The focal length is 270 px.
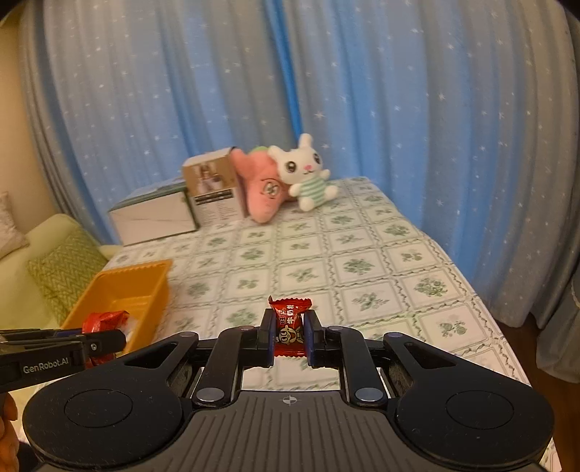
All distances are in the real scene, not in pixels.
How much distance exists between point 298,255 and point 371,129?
545 millimetres

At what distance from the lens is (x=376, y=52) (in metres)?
0.644

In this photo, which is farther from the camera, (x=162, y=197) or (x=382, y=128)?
(x=382, y=128)

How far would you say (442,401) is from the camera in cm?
4.9

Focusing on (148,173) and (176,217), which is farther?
(148,173)

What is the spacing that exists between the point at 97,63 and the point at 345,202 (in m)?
1.247

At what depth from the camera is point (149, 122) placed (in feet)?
2.924

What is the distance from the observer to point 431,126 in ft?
2.386

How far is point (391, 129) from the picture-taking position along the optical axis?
0.778 m

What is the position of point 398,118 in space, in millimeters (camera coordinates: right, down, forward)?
(354, -427, 748)

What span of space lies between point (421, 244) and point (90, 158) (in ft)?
4.924

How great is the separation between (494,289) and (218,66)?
1.485m

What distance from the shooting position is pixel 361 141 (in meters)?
0.813

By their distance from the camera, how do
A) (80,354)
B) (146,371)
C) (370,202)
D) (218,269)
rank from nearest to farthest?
(146,371)
(80,354)
(218,269)
(370,202)

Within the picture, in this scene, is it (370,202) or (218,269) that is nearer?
(218,269)

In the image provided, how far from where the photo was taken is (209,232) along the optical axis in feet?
2.286

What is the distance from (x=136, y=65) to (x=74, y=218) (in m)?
1.030

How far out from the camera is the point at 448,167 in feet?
2.501

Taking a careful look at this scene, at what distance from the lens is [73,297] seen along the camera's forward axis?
0.994m

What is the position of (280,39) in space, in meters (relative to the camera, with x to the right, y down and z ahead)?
(-0.024, -0.639, 0.635)

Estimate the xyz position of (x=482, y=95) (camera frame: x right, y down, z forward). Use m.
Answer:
(0.633, -0.508, 0.605)

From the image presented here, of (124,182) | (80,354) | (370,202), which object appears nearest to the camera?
(80,354)

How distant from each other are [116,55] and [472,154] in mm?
1435
